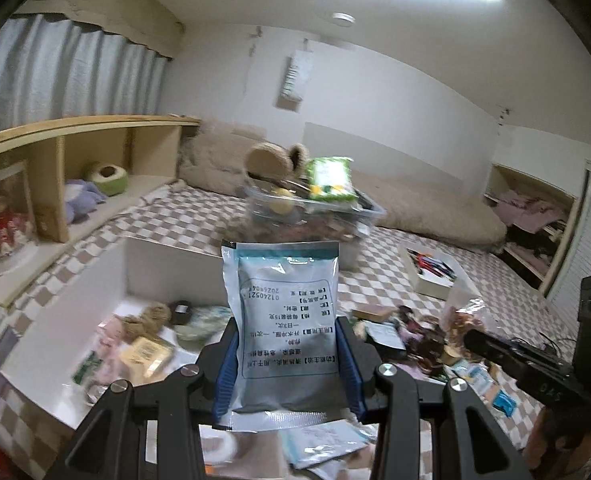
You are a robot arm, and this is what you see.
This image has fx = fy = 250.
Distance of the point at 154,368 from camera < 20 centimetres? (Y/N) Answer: N.
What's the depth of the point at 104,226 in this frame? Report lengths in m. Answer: 0.528 metres.
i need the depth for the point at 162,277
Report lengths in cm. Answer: 36.7 centimetres.
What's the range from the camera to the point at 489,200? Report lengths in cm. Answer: 140.2 centimetres.
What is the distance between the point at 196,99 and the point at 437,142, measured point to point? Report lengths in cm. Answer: 148.1 centimetres.
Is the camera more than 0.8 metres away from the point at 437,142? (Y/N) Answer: Y.
